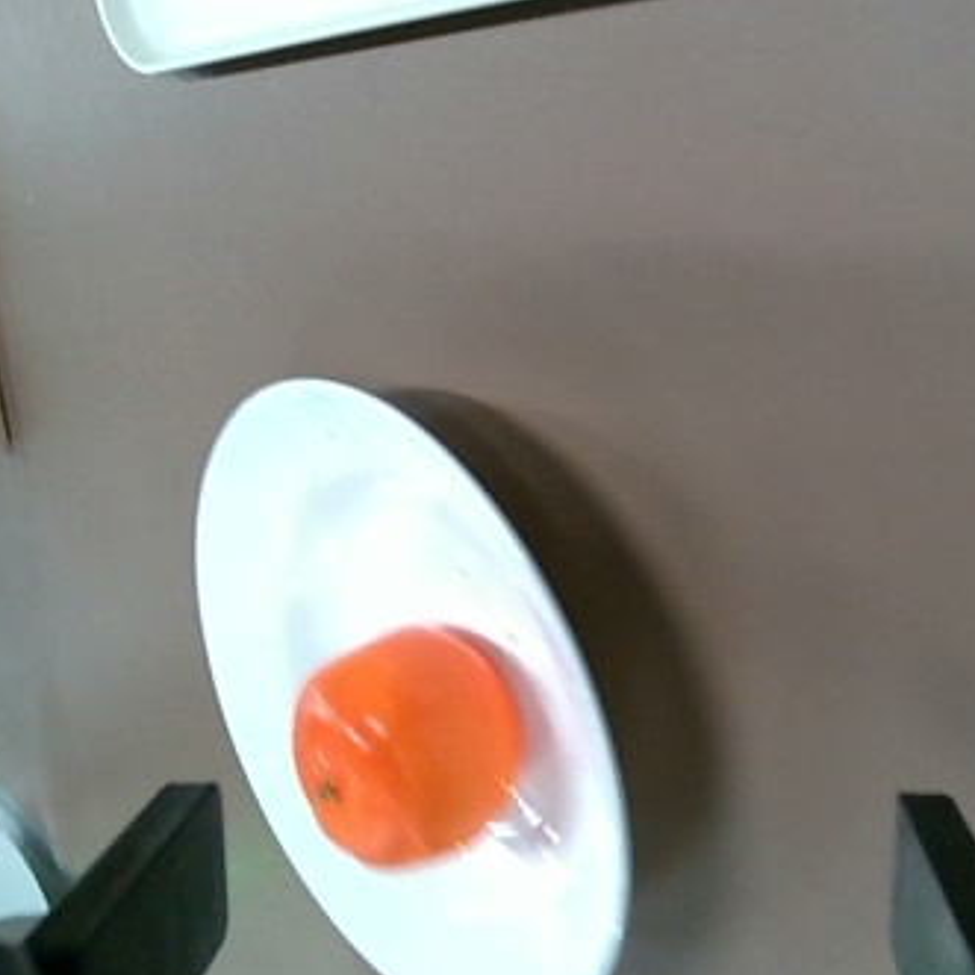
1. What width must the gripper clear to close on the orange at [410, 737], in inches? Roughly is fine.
3
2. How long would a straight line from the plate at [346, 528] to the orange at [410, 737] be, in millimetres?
94
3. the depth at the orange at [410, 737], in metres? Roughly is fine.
0.33
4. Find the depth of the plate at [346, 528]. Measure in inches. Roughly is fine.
16
